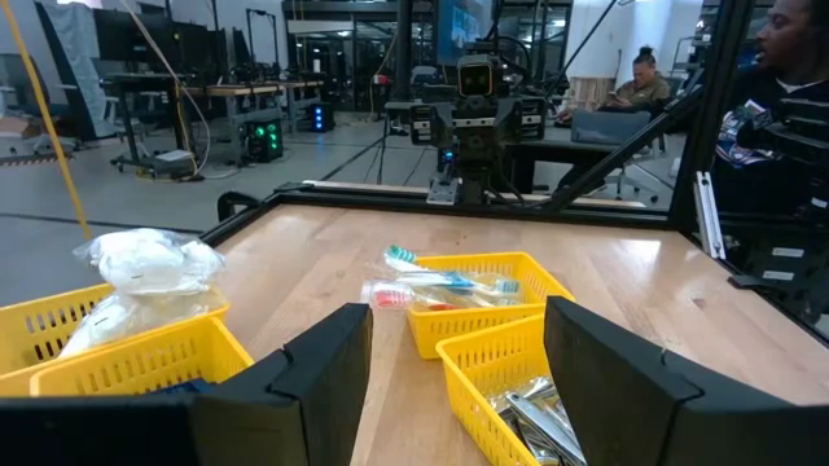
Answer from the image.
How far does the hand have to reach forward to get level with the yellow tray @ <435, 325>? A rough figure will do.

About 0.21 m.

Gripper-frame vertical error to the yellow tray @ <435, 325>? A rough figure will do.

Down by 0.14 m.

